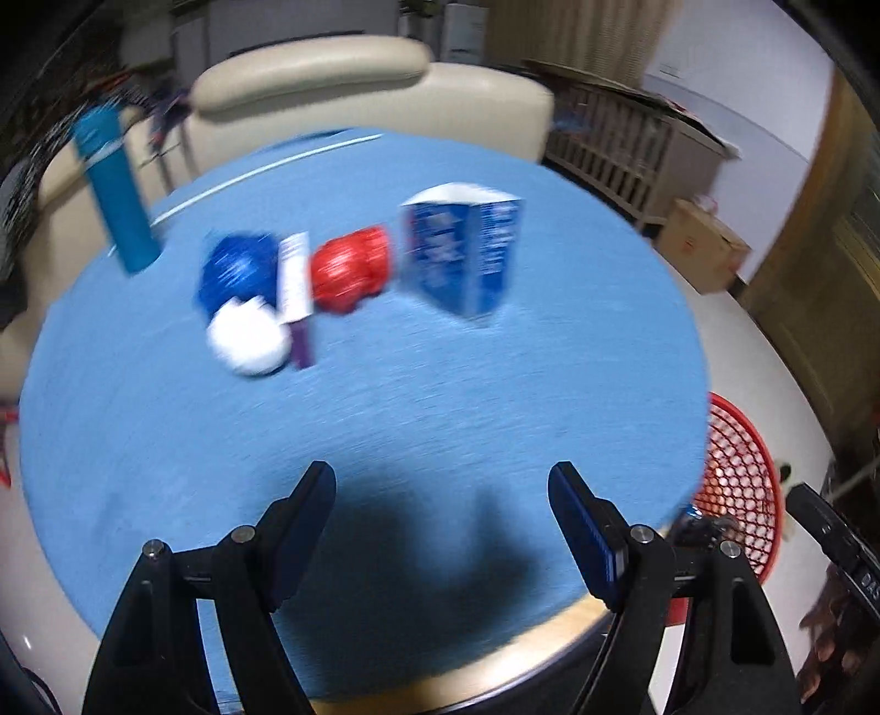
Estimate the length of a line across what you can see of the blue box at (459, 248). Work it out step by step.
True span ≈ 7.5 cm
Opposite edges: (405, 237), (510, 260)
Apparent span = sqrt((510 - 405)^2 + (260 - 237)^2) = 107 px
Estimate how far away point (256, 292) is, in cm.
19.1
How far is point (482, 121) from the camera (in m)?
0.639
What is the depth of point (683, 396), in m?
0.228
